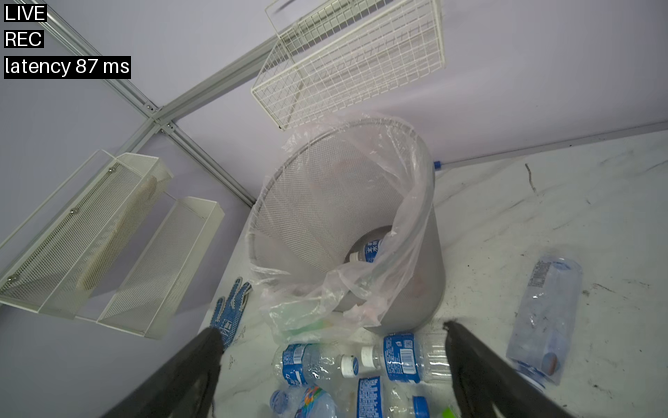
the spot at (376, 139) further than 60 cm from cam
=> no
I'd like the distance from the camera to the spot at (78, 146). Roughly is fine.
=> Somewhere near 55 cm.
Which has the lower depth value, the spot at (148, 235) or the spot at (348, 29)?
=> Pretty sure it's the spot at (348, 29).
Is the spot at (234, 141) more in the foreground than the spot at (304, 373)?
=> no
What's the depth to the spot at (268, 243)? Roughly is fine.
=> I'd estimate 34 cm.
